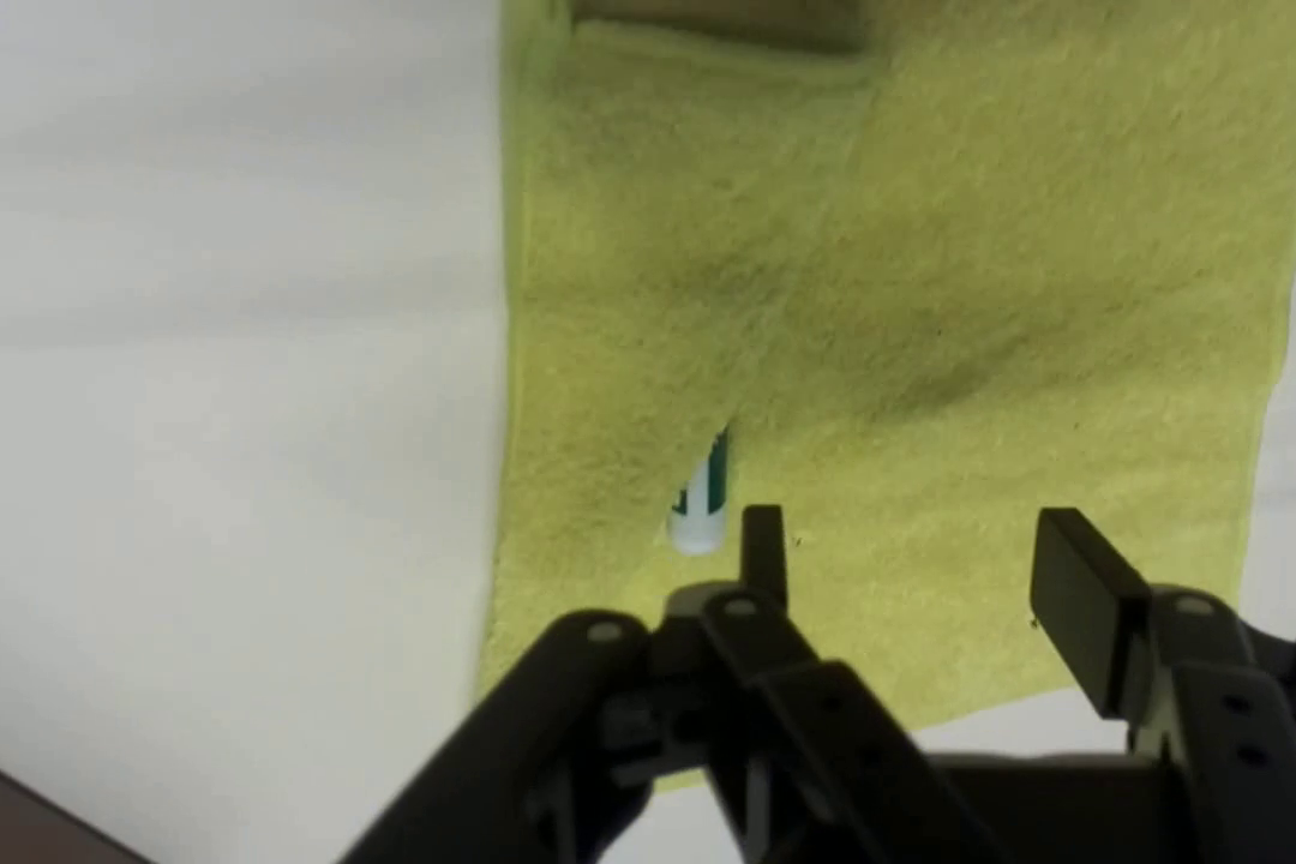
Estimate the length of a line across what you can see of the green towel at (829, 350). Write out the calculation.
Real span ~ 22.0 cm
Opposite edges: (514, 338), (1278, 368)
Span in the image = sqrt((1278 - 514)**2 + (368 - 338)**2) = 765 px
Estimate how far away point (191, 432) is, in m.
0.24
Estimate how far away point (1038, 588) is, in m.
0.17
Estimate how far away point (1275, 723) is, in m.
0.09
